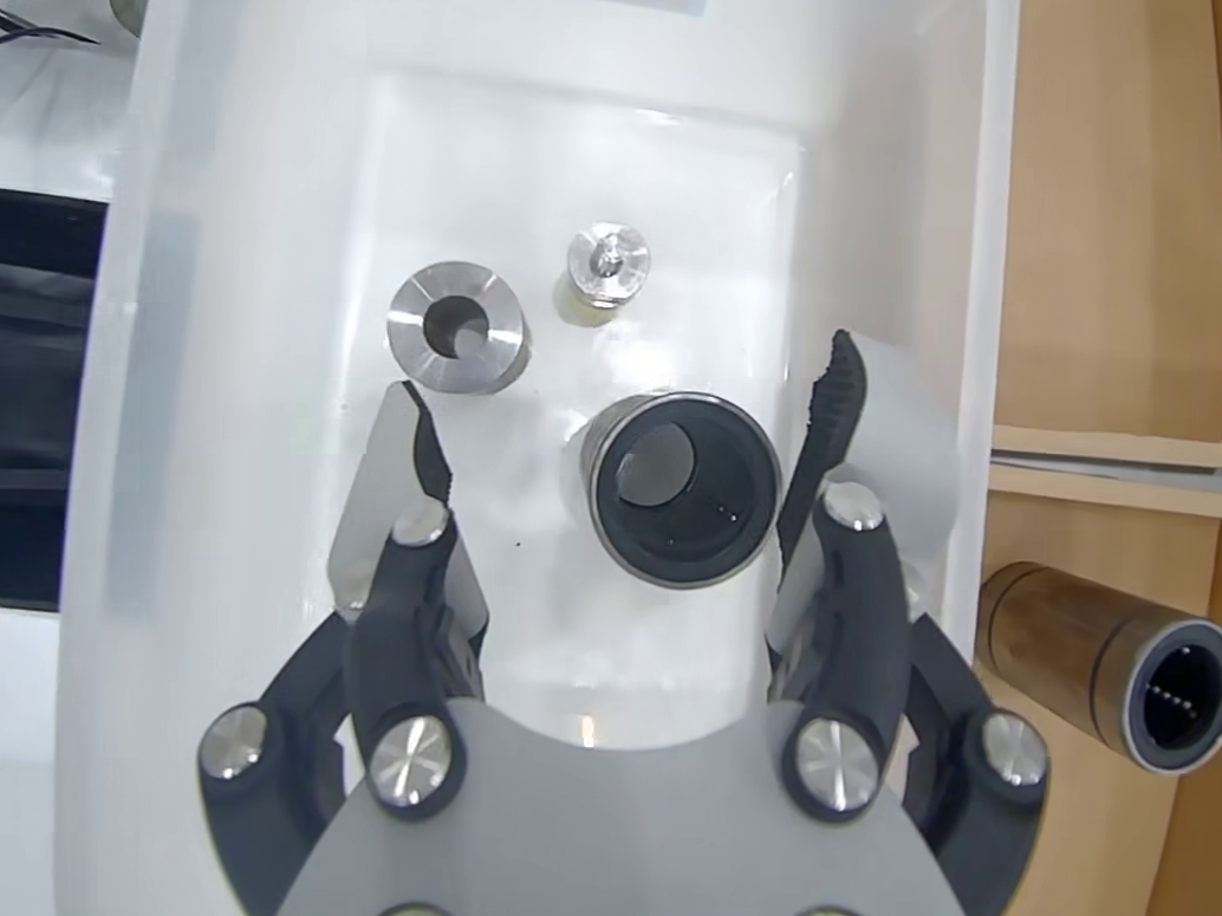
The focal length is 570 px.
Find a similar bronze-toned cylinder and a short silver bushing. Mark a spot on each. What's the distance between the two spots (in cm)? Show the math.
Similar bronze-toned cylinder: pixel (1107, 668), depth ≈ 16.9 cm
Short silver bushing: pixel (456, 327), depth ≈ 16.8 cm
Gap across the image ≈ 22.8 cm
Depth gap = 16.9 - 16.8 = 0.1 cm
Straight-line distance = √(gap across the image² + depth gap²) = √(22.8² + 0.1²) = 22.8 cm
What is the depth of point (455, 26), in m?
0.186
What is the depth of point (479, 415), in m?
0.211
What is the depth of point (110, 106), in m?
0.400
